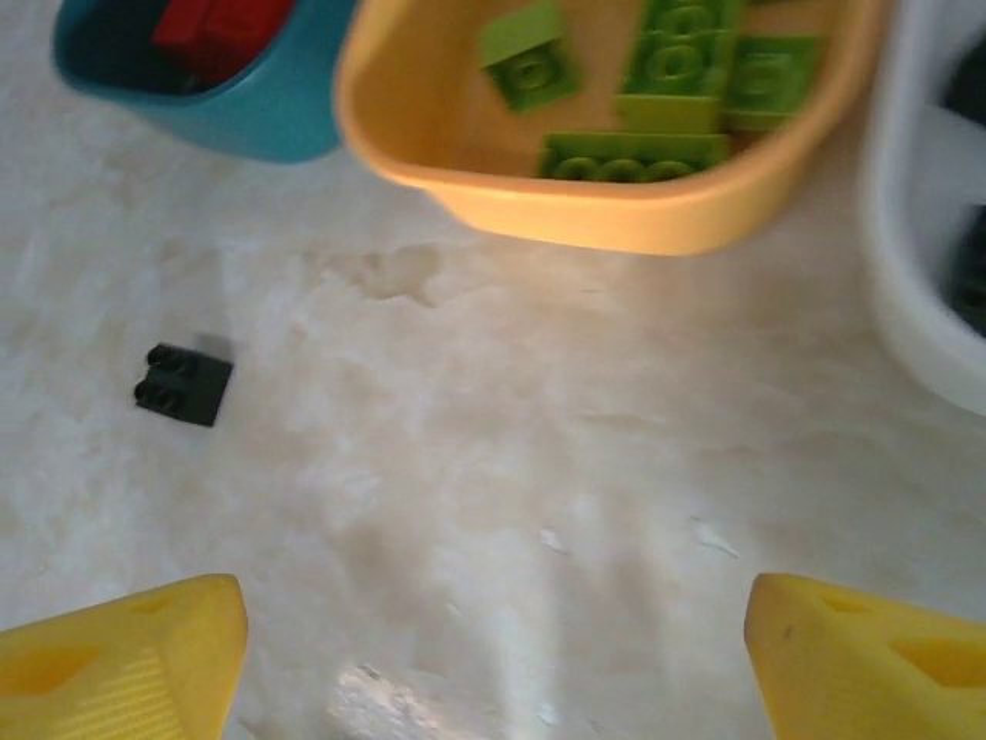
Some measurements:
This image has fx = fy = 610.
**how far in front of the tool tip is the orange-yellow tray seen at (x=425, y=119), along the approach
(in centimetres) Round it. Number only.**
20

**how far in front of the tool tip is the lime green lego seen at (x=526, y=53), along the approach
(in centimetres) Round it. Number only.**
19

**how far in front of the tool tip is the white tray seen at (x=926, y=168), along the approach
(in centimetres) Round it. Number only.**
13

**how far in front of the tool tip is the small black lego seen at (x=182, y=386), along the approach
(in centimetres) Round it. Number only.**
17

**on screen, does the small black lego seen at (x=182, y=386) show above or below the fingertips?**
above

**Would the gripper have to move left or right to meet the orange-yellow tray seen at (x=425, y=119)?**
left

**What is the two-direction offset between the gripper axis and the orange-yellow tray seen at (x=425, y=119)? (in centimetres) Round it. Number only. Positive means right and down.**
-3, -6

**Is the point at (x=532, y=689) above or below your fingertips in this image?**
below

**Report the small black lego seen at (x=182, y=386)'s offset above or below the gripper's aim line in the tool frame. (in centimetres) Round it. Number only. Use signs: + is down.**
5

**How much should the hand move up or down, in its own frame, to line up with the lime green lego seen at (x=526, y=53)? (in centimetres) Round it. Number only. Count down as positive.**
-8

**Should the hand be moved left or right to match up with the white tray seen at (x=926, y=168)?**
right

